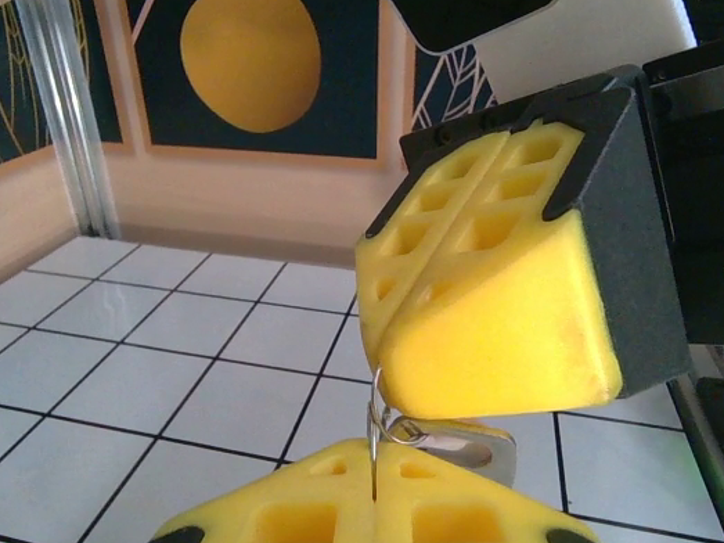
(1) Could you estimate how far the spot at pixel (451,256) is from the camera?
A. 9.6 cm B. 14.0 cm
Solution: A.
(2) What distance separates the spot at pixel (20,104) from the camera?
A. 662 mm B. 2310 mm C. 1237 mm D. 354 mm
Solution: A.
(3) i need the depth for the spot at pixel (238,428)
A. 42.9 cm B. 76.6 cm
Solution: A.
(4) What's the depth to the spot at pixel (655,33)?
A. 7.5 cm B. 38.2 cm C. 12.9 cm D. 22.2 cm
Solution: C.
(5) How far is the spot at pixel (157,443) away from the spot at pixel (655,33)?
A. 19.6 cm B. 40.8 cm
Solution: B.
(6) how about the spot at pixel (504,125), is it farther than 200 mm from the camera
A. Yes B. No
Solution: B.
